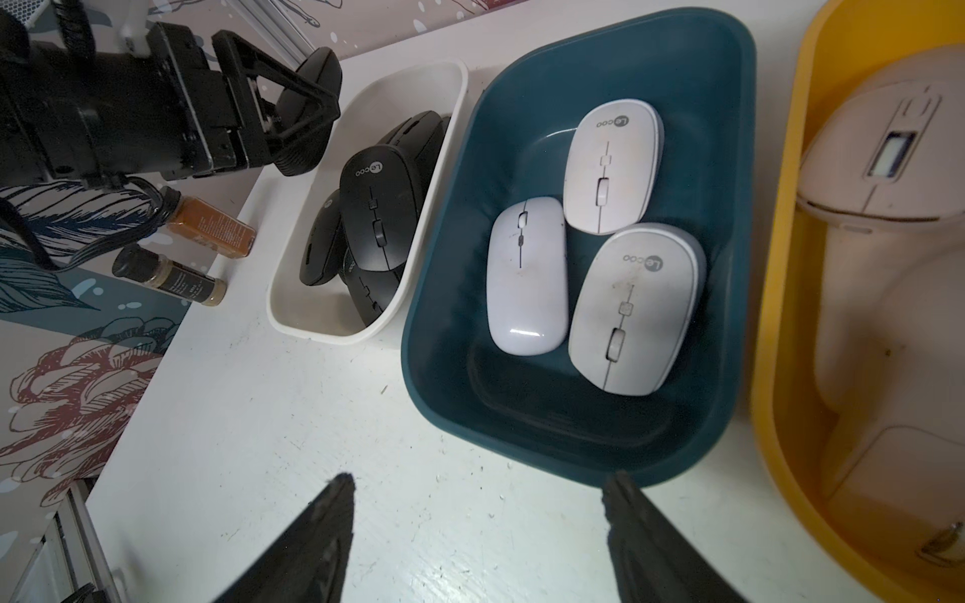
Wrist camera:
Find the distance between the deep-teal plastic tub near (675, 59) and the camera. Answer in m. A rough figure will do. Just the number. 0.20
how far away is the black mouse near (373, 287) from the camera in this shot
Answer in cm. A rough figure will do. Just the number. 26
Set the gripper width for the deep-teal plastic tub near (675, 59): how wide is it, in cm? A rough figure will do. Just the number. 16
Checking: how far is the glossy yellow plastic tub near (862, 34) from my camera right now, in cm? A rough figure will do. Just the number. 16
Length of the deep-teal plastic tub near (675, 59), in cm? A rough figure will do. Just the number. 24
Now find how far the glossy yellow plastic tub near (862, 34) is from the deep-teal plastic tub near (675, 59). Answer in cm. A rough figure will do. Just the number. 8
